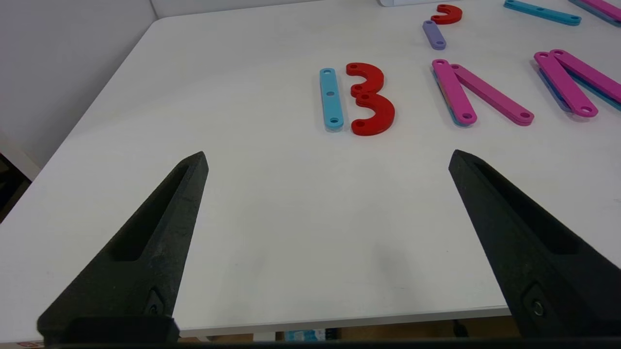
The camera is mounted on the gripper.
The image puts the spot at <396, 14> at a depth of 525 mm.
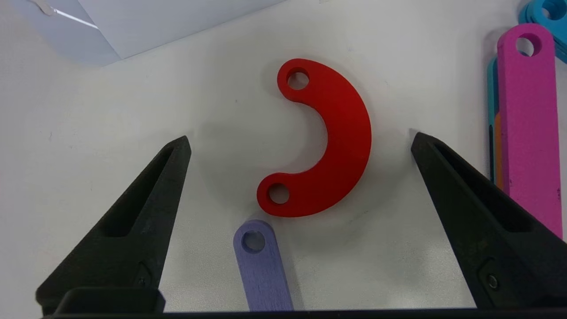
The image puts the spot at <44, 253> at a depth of 136 mm.
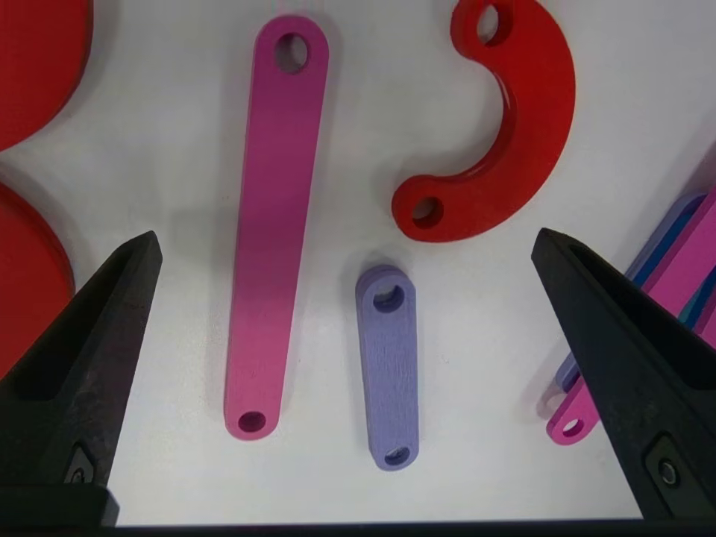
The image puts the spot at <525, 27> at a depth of 127 mm.
